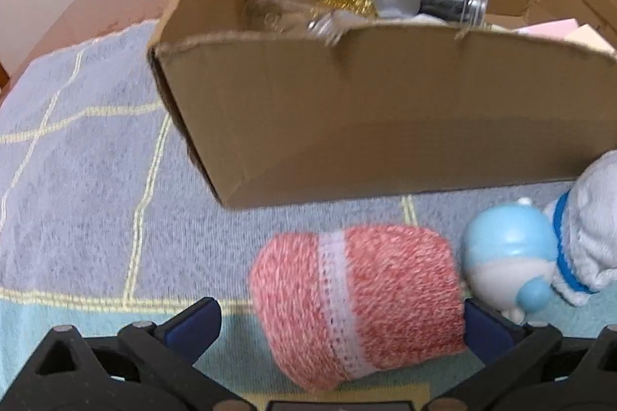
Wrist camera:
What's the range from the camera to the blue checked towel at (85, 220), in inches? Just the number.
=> 7.5
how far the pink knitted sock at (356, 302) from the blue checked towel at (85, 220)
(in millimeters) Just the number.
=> 178
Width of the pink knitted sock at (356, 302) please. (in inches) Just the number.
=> 3.0
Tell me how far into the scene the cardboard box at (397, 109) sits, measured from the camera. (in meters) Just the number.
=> 0.134
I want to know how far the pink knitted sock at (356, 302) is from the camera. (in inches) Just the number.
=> 5.1
